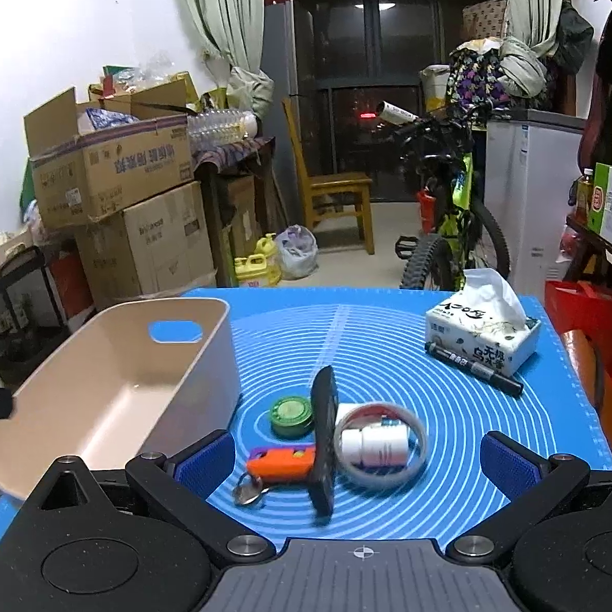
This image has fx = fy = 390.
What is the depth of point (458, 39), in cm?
225.7
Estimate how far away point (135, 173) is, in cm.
84.5
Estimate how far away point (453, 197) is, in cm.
104.6
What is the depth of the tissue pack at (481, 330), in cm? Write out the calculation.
Real size ≈ 10.8 cm
Edge pixels: (458, 356), (516, 294)
Size in the image = √((516 − 458)² + (356 − 294)²) = 85 px
Distance = focal length × real size / size in the image = 390 × 10.8 / 85 = 49.6 cm
